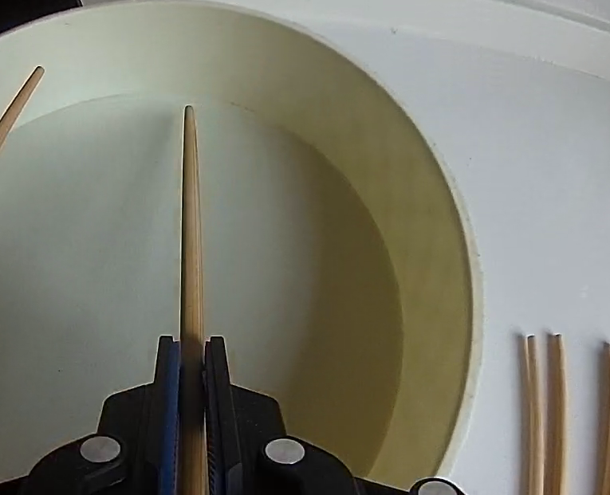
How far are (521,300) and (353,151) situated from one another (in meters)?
0.11

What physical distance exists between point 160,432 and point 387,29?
0.31 metres

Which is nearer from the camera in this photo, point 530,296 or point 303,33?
point 303,33

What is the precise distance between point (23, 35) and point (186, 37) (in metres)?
0.09

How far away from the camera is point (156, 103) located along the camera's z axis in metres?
0.24

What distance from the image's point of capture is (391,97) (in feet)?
0.57

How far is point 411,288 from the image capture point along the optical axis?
0.19 meters

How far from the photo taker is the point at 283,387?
0.584 ft

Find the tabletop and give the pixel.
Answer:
(584, 216)

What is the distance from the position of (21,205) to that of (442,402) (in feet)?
0.68

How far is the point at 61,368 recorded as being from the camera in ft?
0.57

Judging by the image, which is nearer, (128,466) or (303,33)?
(128,466)

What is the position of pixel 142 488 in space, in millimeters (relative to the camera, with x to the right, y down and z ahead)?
(-24, 39, 69)

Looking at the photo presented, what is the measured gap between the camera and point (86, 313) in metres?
0.19

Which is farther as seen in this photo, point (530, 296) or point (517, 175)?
point (517, 175)

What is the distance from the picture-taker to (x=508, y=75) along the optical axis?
0.999 ft

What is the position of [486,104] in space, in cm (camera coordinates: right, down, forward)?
(11.8, -8.8, 28.8)

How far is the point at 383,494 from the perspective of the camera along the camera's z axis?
0.08m
